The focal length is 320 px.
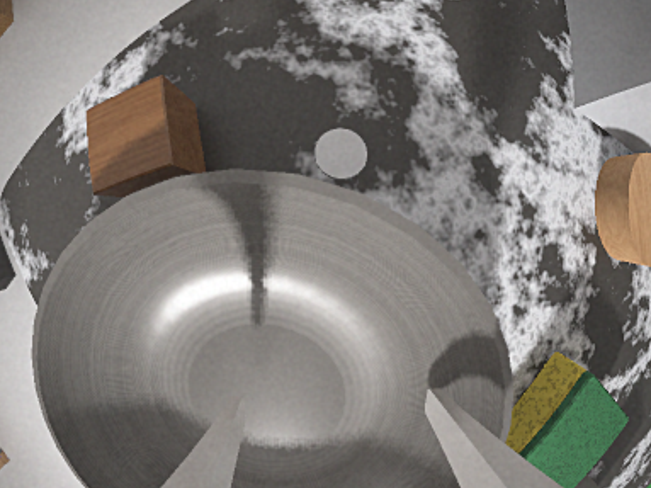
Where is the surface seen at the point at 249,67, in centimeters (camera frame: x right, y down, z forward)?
(-2.9, -7.1, 10.9)

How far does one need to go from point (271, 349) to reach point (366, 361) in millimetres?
37

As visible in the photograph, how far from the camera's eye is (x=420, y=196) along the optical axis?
0.377ft

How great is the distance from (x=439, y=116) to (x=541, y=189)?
0.06 metres

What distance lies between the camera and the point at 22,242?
0.11m

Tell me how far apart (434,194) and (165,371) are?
0.13 metres

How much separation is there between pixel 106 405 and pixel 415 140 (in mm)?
166

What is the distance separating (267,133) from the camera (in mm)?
111

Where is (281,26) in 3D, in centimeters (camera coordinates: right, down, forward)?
(-1.6, -9.0, 10.8)

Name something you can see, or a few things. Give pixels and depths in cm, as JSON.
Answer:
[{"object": "bowl", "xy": [283, 340], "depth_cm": 11.3}, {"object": "block", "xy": [143, 138], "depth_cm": 8.0}, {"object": "cylinder", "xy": [634, 208], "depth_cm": 9.5}, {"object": "sponge", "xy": [554, 432], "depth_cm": 9.4}, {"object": "coin", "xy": [340, 153], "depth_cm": 11.1}]

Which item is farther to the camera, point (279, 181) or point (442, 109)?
point (442, 109)

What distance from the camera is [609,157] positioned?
116mm

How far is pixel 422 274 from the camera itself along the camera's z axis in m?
0.09

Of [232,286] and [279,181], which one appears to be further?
[232,286]

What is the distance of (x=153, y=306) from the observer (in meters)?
0.10

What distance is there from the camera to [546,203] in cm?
11.6

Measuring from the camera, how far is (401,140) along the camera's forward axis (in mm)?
113
